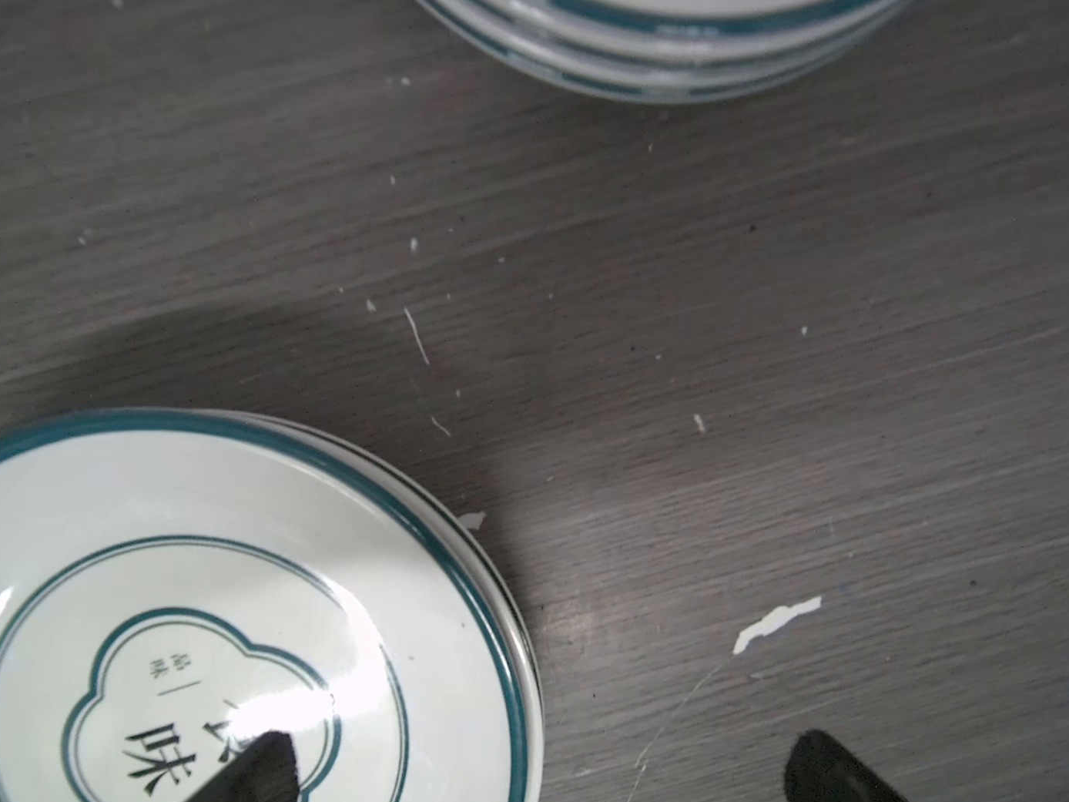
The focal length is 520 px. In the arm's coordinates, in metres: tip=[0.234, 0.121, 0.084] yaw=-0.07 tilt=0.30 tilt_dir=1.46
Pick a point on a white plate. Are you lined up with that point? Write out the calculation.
White plate: at (125, 595)
Where the gripper would land: (553, 587)
Offset right in the picture ≈ -0.107 m
Offset up in the picture ≈ 0.013 m
Picture right, in the arm's axes = (cos(yaw), sin(yaw)) = (cos(-0.07), sin(-0.07)) = (0.998, -0.070)
Picture up, in the arm's axes = (-sin(yaw), cos(yaw)) = (0.070, 0.998)
Move = offset right × picture right + offset up × picture up = -0.107 × (0.998, -0.070) + 0.013 × (0.070, 0.998) = (-0.106, 0.020) m
New position = tip + move = (0.234, 0.121) + (-0.106, 0.020) = (0.128, 0.141) m
Length of the move = √((-0.106)² + 0.020²) = 0.108 m
Lined up (within 0.02 m)? 0.108 ≥ 0.02, so no
